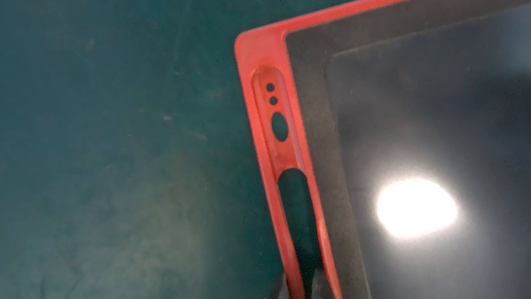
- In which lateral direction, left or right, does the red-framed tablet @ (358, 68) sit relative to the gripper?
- Right, no doubt.
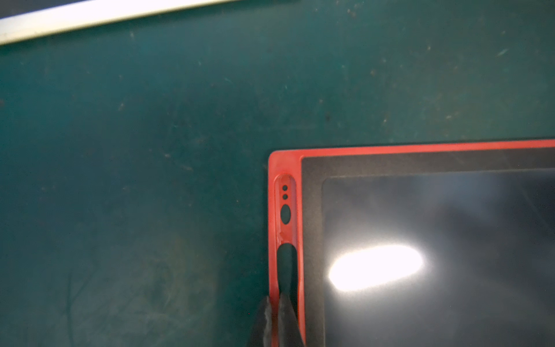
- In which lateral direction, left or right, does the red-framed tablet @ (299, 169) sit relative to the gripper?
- Right, no doubt.
